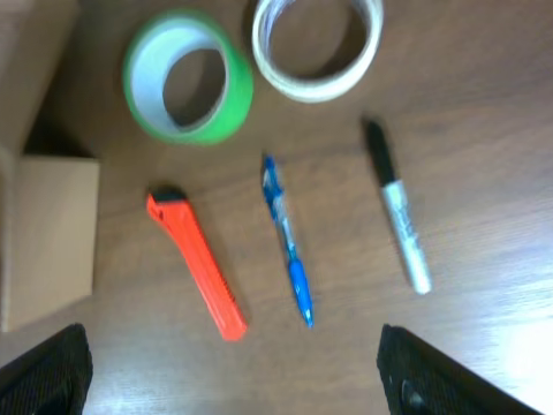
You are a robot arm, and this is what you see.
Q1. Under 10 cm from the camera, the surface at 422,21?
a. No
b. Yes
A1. a

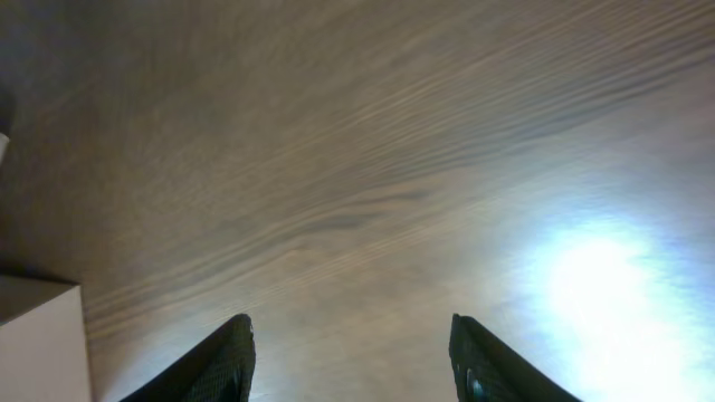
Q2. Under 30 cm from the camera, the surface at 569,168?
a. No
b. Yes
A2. b

